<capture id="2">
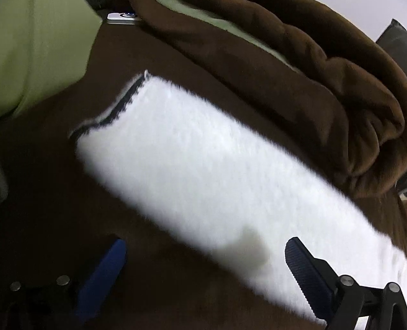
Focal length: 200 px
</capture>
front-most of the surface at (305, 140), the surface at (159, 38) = the surface at (305, 140)
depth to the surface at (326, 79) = 18 cm
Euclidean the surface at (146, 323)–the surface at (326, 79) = 27 cm
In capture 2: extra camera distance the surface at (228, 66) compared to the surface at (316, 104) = 4 cm
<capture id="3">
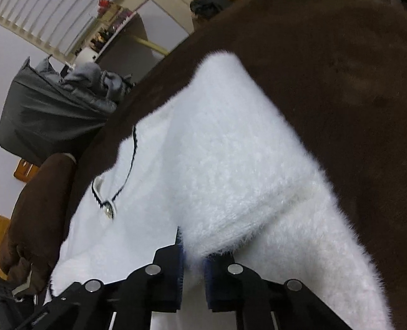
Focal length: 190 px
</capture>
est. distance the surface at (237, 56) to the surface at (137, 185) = 22 cm
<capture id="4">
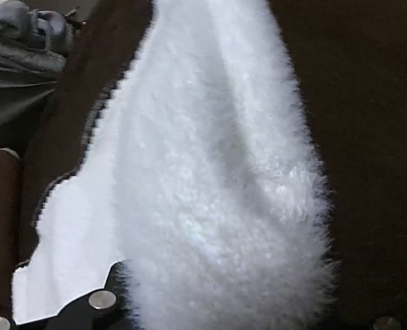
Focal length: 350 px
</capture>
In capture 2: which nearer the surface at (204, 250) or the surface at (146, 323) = the surface at (146, 323)
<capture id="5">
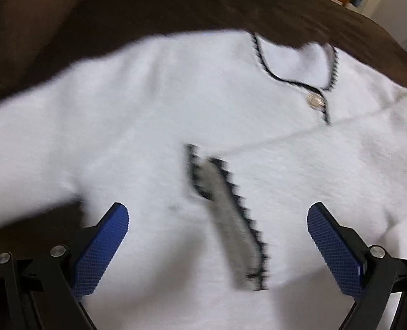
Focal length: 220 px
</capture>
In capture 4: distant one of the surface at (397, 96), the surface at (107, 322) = the surface at (397, 96)
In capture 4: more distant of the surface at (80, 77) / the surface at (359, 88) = the surface at (80, 77)
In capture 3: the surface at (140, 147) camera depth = 27 cm
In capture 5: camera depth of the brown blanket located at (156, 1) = 30 cm
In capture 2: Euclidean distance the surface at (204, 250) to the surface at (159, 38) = 31 cm
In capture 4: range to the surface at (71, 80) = 61 cm
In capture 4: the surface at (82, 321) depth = 7 cm
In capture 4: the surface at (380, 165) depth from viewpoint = 13 cm
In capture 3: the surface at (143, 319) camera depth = 5 cm
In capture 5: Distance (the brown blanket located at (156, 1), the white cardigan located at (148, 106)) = 25 cm
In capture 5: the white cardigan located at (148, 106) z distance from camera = 20 cm
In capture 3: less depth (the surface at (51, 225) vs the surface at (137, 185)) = the surface at (137, 185)
